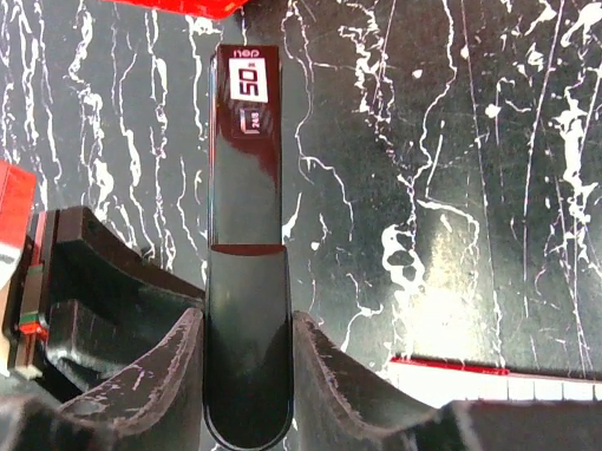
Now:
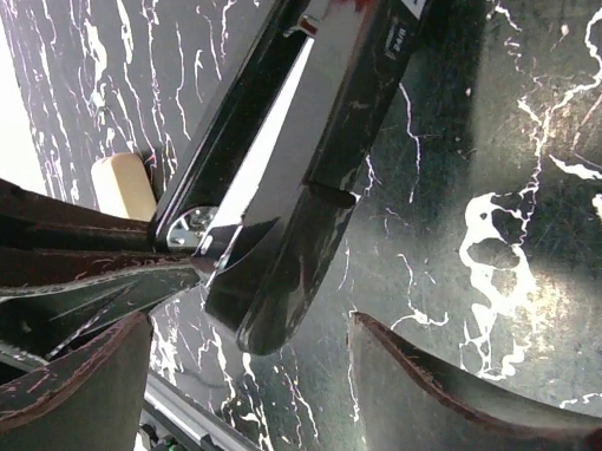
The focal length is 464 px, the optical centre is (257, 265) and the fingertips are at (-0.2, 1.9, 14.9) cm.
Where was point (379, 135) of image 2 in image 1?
[326, 206]
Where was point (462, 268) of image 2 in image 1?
[385, 272]
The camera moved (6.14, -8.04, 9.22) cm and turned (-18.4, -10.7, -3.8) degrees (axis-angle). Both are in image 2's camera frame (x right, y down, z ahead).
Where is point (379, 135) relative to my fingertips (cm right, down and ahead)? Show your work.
In image 1: (326, 206)
Lens distortion: small
Corrected for the turn = (326, 206) rotated by (18.4, 10.7, 3.8) degrees = (441, 43)
Parallax in y = 43 - 135 = -92 px
Pixels from centre = 43 - 265 = -222 px
Depth = (focal length × move down - pixels from centre × move ahead) / parallax = (464 × (-8.04) - (-222) × 9.22) / (-92) = (-3730.56 - (-2046.84)) / (-92) = -1683.72 / (-92) = 18.3 cm
Right of the camera = (x - centre x) × depth / focal length = (379 - 257) × 18.3 / 464 = 4.8 cm
Down from the camera = (y - centre y) × depth / focal length = (135 - 265) × 18.3 / 464 = -5.1 cm
Offset = (right, down, depth) - fingertips = (4.8, -5.1, 18.3) - (-0.2, 1.9, 14.9) = (5.0, -7.0, 3.4) cm
Between the fingers? no
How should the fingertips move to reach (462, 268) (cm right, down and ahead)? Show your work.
In image 1: (385, 272)
Lens distortion: small
Corrected for the turn = (385, 272) rotated by (18.4, 10.7, 3.8) degrees = (499, 126)
Parallax in y = 126 - 268 = -142 px
Pixels from centre = 126 - 265 = -139 px
Depth = (focal length × move down - pixels from centre × move ahead) / parallax = (464 × (-8.04) - (-139) × 9.22) / (-142) = (-3730.56 - (-1281.58)) / (-142) = -2448.98 / (-142) = 17.2 cm
Right of the camera = (x - centre x) × depth / focal length = (462 - 257) × 17.2 / 464 = 7.6 cm
Down from the camera = (y - centre y) × depth / focal length = (268 - 265) × 17.2 / 464 = 0.1 cm
Offset = (right, down, depth) - fingertips = (7.6, 0.1, 17.2) - (-0.2, 1.9, 14.9) = (7.8, -1.8, 2.3) cm
Between the fingers? no
